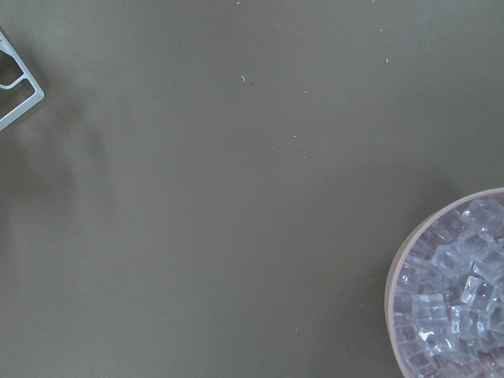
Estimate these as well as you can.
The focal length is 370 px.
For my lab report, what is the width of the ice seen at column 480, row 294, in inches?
1.1 inches
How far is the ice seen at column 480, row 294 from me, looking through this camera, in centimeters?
30.6 centimeters
